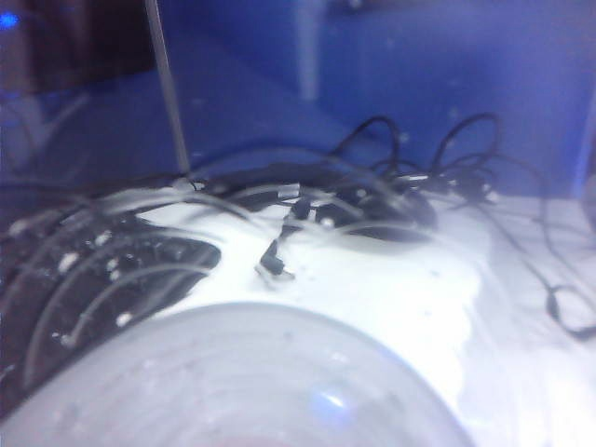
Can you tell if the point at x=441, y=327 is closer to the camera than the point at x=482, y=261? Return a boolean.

True

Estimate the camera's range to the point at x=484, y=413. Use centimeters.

19.9 centimetres.

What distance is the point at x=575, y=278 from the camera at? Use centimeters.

28.7 centimetres.

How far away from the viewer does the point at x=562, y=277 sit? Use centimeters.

28.9 centimetres.

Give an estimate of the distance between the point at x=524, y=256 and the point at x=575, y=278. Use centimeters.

3.6 centimetres.

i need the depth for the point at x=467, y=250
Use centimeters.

32.2 centimetres.

